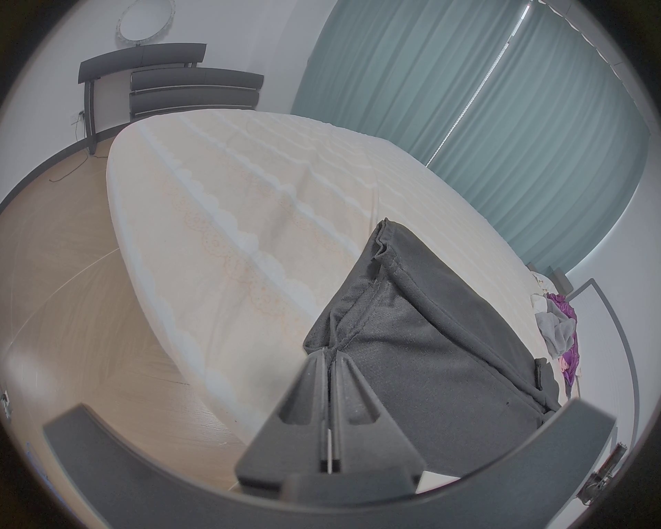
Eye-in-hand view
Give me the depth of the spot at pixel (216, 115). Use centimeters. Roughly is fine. Looks like 26 cm.
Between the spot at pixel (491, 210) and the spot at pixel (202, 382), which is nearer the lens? The spot at pixel (202, 382) is the nearer one.
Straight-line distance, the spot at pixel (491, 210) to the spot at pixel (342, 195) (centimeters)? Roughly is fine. 165 cm
